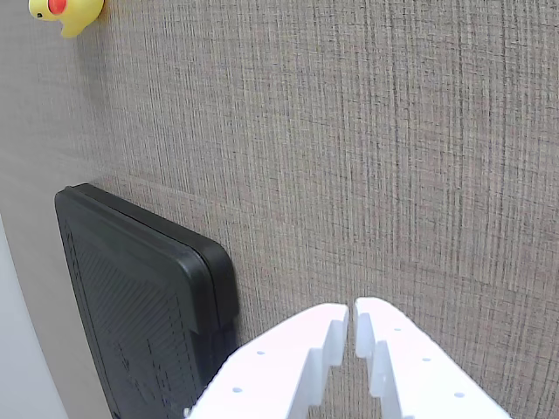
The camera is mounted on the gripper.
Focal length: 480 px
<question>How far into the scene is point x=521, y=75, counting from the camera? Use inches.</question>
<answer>3</answer>
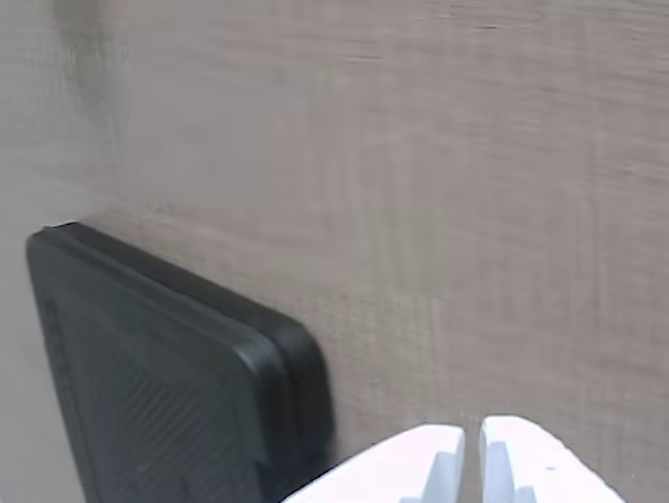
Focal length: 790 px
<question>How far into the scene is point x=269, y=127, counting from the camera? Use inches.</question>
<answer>6</answer>
